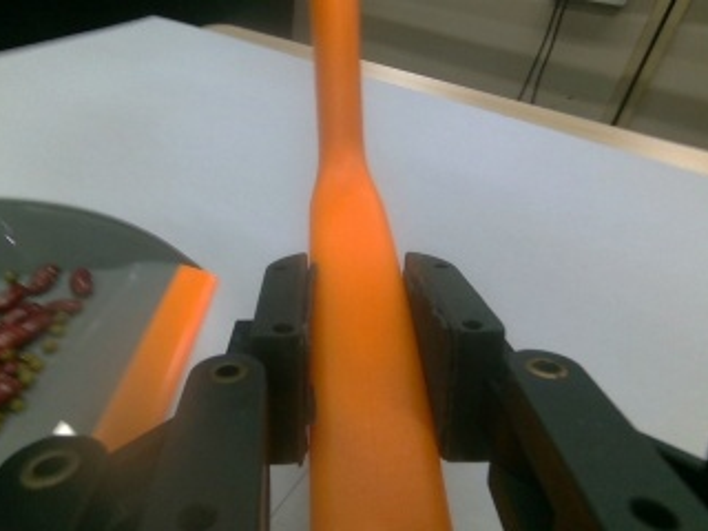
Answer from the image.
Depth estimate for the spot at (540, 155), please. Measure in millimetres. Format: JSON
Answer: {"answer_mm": 330}
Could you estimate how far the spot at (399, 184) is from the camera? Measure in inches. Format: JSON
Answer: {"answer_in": 11.2}
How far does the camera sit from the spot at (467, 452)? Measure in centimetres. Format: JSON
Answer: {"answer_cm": 7.8}
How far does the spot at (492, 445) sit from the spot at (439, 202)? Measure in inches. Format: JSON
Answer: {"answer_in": 8.2}
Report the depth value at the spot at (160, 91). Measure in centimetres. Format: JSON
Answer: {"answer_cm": 35.6}
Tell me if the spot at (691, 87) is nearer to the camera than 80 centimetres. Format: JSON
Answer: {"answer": false}
